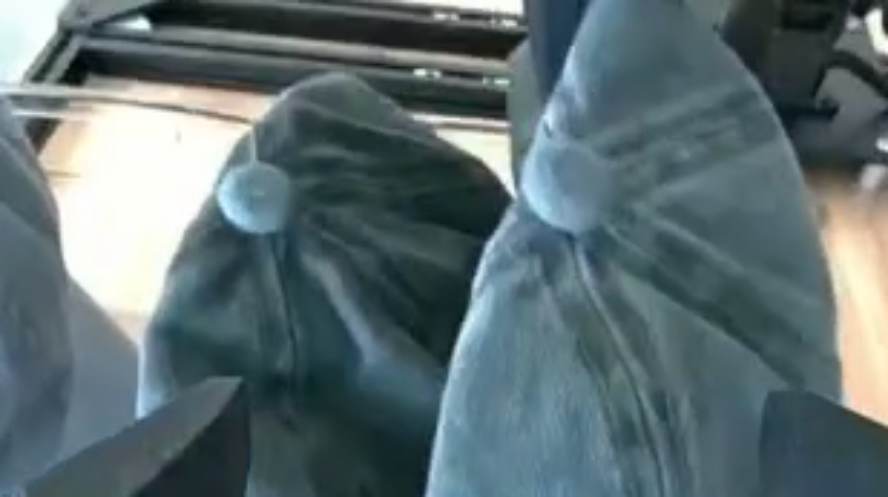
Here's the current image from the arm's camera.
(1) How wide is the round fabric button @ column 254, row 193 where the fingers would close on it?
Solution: 0.016 m
